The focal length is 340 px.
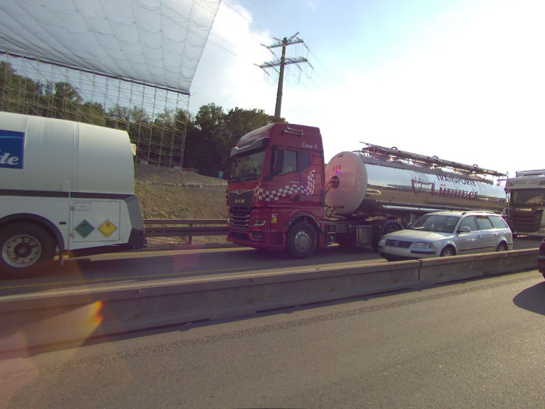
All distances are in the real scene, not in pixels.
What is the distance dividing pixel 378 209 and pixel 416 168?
305 cm

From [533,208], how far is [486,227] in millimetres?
12794

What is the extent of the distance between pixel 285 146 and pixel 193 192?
6254 centimetres

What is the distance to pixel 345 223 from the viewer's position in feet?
35.6

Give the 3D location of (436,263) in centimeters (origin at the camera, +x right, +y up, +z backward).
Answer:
(341, -119, -696)

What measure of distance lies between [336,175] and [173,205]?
55.8 meters

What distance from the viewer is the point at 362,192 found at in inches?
448

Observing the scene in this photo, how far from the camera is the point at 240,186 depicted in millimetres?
9703

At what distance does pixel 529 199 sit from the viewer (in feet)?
62.0

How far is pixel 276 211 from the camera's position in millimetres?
9258

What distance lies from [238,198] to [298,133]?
2504 mm

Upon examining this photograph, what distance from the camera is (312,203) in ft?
32.6

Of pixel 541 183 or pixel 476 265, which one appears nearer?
pixel 476 265

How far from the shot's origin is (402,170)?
41.0ft

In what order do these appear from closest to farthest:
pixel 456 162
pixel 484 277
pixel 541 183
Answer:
1. pixel 484 277
2. pixel 456 162
3. pixel 541 183

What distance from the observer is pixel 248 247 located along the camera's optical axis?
11.0m

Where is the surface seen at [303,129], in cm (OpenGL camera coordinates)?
(91, 215, -995)

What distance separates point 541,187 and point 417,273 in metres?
19.1

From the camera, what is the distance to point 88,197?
6948mm

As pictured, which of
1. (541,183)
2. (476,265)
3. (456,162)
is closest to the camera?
(476,265)

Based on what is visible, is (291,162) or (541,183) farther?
(541,183)

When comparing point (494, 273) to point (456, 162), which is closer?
point (494, 273)

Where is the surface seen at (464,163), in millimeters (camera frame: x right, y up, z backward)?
(8481, 1746, -14880)
